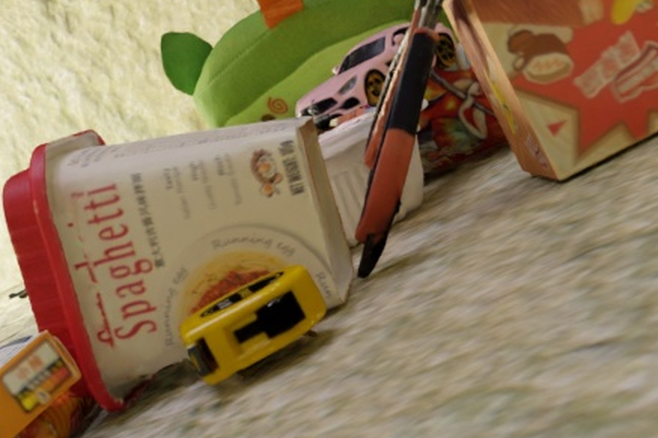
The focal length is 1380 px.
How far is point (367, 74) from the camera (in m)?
0.753
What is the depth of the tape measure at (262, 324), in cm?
51.9
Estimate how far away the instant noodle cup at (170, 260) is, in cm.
59.6
